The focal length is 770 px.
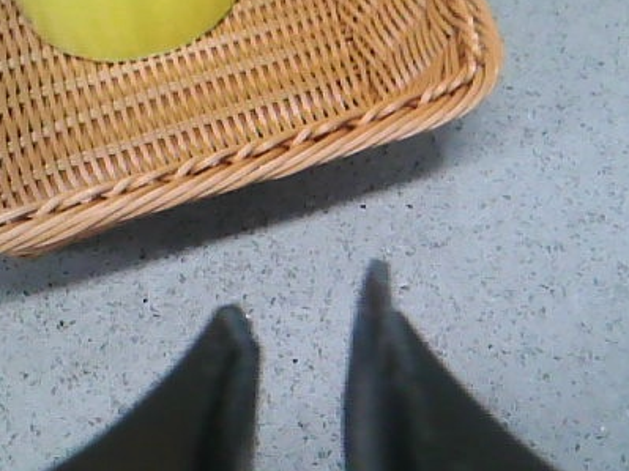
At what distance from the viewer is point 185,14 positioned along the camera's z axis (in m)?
0.34

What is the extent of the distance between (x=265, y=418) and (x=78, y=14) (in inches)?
7.25

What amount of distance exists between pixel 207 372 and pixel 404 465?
0.093ft

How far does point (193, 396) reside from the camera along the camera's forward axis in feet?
0.30

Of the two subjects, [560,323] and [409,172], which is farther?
[409,172]

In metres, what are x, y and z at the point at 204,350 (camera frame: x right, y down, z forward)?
(-0.015, 0.015, 0.105)

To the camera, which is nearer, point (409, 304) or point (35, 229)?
point (35, 229)

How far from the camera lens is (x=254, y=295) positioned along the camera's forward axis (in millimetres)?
313

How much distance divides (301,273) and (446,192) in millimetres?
72

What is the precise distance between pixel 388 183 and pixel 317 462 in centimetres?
11.9

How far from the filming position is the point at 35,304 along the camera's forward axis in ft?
1.03

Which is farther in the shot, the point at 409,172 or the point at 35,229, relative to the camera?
the point at 409,172

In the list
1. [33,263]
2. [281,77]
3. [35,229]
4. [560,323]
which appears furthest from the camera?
[281,77]

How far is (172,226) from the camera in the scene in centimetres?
32.8

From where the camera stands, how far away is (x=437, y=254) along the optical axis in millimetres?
318

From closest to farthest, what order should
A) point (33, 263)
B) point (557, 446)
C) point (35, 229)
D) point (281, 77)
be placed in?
point (35, 229) → point (557, 446) → point (33, 263) → point (281, 77)

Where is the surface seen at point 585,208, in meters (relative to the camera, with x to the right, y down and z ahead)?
(0.113, -0.011, 0.324)

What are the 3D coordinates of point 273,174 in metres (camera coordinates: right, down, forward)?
(-0.014, -0.021, 0.266)

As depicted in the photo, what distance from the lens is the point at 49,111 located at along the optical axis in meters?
0.34

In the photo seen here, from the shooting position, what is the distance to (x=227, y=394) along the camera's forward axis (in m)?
0.10

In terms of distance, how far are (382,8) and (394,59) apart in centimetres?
2.4

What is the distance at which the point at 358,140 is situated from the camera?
0.27 metres

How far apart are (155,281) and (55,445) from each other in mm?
70
